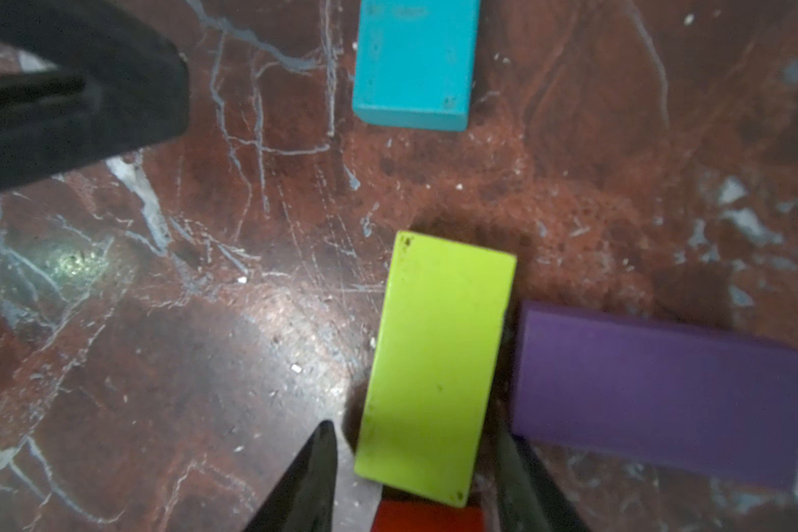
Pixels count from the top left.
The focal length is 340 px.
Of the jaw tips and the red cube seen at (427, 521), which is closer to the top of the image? The jaw tips.
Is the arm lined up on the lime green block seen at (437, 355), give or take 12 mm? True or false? False.
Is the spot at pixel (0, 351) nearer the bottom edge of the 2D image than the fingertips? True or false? False.
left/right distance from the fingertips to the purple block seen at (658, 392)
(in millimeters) 55 mm to the right.
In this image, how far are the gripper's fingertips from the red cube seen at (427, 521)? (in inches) About 0.8 in.
